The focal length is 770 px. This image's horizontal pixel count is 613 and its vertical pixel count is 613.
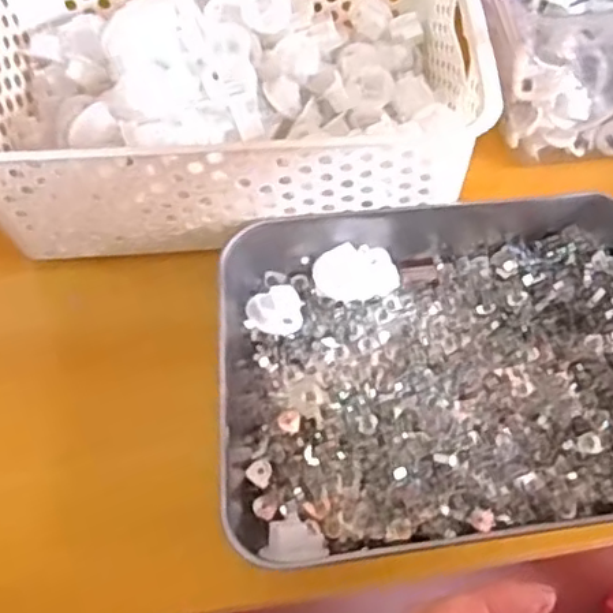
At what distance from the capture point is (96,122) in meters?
0.499

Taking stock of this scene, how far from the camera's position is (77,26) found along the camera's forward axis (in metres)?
0.524

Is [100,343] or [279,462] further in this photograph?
[100,343]

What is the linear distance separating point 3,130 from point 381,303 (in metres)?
0.265

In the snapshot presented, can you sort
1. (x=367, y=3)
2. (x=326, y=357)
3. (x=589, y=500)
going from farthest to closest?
(x=367, y=3)
(x=326, y=357)
(x=589, y=500)

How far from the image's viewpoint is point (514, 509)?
39.7cm

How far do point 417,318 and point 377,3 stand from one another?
0.783 feet

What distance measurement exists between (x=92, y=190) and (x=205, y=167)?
2.68 inches

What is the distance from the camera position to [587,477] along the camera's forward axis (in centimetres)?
40.3

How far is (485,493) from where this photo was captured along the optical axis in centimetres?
40.2

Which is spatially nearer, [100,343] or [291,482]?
[291,482]

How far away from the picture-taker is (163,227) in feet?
1.537

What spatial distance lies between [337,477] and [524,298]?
0.157m

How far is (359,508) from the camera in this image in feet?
1.344

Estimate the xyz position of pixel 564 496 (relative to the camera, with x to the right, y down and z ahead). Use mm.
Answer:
(139, 101, 399)

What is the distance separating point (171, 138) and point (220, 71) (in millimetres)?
72

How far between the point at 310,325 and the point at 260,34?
0.700 feet

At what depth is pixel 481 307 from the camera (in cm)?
46.3

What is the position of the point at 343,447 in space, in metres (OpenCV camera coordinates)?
(0.022, 0.076, 0.427)

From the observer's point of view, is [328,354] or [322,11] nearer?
[328,354]

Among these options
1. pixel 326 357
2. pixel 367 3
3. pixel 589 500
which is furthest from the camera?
pixel 367 3

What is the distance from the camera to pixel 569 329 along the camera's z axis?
445mm

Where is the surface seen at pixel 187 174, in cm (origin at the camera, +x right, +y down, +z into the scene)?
(-6.1, -7.2, 42.2)
